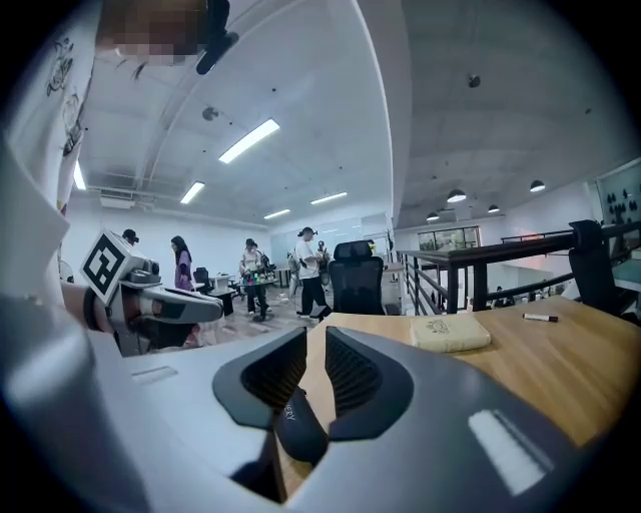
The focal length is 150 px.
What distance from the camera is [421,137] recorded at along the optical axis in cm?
246.9

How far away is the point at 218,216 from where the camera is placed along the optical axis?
491.7cm

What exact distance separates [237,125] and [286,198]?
12.931ft

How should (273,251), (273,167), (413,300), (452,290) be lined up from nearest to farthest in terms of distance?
(452,290), (413,300), (273,167), (273,251)

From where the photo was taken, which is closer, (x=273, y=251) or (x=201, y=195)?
(x=201, y=195)

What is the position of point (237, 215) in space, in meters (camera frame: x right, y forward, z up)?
(-3.257, 5.635, 1.495)

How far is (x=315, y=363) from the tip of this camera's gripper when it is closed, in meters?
0.380

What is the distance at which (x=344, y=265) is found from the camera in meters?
1.416

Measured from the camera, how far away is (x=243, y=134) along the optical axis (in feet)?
8.047

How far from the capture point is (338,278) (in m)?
1.423

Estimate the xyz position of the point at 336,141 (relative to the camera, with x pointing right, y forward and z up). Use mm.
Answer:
(427, 3180, 2689)

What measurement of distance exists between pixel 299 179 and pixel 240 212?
2.856 meters

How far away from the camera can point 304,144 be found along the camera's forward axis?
10.488 feet

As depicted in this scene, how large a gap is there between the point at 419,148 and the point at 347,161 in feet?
6.534

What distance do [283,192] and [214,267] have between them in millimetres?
3786

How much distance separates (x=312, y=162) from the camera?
13.023ft

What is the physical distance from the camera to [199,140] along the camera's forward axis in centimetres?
221.3

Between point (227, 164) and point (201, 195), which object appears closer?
point (227, 164)

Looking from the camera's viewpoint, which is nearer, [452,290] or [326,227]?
[452,290]

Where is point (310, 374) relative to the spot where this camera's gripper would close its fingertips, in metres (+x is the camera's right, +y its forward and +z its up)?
(-0.012, 0.228, -0.265)

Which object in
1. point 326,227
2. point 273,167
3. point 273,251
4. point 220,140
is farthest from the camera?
point 273,251

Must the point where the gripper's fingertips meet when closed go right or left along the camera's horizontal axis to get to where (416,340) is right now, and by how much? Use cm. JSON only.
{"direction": "right", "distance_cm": 28.2}

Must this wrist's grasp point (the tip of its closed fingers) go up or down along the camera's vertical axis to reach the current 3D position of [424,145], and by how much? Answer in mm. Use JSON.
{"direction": "up", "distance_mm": 2590}

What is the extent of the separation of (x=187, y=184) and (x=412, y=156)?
6.383m

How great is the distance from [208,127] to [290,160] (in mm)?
2194

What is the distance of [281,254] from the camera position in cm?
662.9

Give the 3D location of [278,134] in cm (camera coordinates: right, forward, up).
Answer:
(-85.2, 274.0, 255.4)
